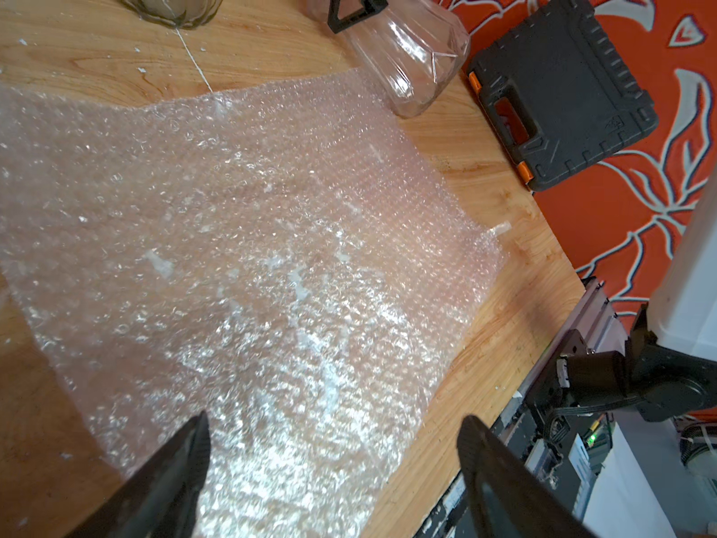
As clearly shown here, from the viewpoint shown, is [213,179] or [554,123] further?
[554,123]

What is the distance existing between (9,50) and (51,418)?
0.673 ft

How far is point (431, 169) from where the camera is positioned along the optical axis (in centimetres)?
40.6

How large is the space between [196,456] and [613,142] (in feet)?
2.180

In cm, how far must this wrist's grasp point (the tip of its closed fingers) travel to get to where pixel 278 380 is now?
11.4

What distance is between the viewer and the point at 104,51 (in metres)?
0.198

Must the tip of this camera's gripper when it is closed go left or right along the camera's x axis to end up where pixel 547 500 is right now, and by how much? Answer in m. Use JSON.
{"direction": "right", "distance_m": 0.047}

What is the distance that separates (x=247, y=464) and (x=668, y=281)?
1.317ft

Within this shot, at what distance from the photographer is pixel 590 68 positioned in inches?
20.47

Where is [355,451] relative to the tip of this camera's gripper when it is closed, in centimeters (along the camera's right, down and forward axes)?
(0.4, 7.1, 11.8)

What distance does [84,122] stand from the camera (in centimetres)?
17.7

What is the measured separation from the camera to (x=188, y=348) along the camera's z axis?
17.3 cm

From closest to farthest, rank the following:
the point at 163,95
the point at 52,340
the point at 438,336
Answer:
the point at 52,340 < the point at 163,95 < the point at 438,336

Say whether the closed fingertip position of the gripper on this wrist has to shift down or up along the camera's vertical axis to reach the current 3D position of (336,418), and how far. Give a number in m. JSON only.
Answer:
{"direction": "down", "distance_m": 0.050}

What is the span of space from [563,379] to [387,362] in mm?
268

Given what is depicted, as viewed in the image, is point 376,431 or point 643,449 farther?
point 643,449

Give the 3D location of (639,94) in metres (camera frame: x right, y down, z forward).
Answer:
(0.436, -0.255, 0.497)

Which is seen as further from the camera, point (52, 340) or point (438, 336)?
point (438, 336)

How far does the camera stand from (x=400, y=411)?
9.76 inches

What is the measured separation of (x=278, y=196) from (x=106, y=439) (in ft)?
0.592

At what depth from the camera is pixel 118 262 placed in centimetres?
16.5

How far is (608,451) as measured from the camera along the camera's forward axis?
419 mm

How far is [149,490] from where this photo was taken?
65 mm

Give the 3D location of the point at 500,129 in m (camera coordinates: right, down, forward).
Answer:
(0.264, -0.245, 0.581)

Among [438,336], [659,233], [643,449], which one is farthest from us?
[659,233]

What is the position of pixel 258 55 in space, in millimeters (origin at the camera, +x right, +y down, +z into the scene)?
(-101, -199, 288)

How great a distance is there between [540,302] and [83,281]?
50.9 cm
